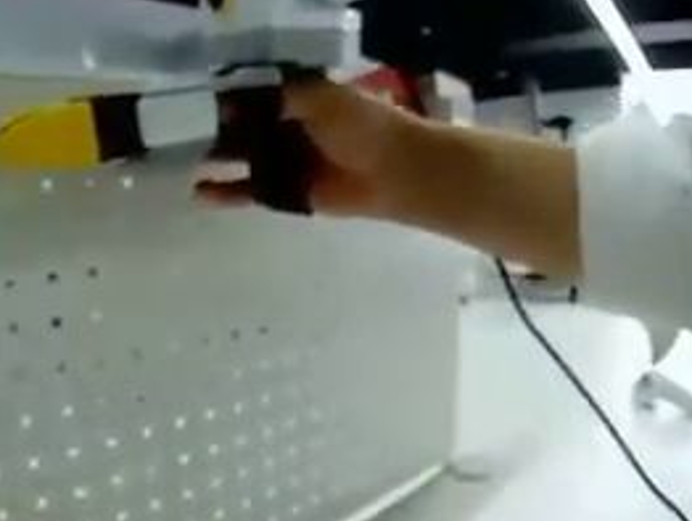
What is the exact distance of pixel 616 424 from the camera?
706 millimetres

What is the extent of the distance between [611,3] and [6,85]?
4.275 m

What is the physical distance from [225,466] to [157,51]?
3087 millimetres

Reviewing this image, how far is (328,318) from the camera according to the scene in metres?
0.450

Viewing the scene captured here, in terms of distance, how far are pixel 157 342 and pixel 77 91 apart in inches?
6.29

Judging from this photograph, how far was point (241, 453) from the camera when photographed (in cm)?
37.8

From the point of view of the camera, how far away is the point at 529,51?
493.3 centimetres

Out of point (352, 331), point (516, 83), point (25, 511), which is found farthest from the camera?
point (516, 83)

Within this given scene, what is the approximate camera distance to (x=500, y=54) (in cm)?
490.1

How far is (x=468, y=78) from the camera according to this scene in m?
5.413

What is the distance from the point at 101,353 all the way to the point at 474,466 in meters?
0.463

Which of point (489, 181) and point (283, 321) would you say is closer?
point (489, 181)

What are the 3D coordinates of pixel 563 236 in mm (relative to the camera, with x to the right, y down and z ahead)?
(115, -15, 281)

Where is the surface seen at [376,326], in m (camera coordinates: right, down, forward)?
(0.027, 0.058, 0.499)

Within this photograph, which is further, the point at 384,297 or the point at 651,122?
the point at 384,297

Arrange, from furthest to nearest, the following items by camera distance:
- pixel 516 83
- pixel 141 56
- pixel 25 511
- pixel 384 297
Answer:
1. pixel 516 83
2. pixel 141 56
3. pixel 384 297
4. pixel 25 511

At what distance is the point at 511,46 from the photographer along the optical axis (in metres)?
4.737

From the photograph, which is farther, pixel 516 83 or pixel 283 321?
pixel 516 83

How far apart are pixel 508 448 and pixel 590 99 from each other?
18.436ft

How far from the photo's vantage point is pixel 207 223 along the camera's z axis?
35.7cm

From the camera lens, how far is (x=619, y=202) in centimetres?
26.5

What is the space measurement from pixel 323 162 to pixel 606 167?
0.150 metres

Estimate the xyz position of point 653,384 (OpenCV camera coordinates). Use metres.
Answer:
(0.486, 0.174, 0.766)
